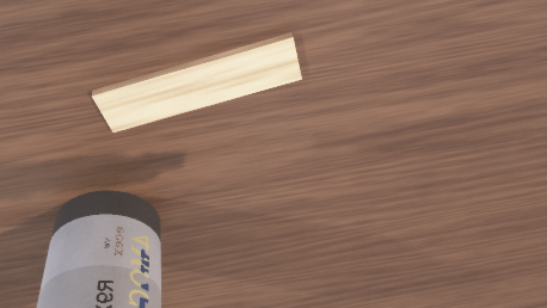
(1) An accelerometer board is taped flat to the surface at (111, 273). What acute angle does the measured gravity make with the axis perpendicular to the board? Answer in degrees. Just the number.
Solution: 90
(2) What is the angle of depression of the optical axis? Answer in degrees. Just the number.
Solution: 44
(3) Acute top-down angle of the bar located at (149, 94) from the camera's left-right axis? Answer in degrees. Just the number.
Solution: 12
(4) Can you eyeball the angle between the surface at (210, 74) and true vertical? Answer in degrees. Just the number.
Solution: 90
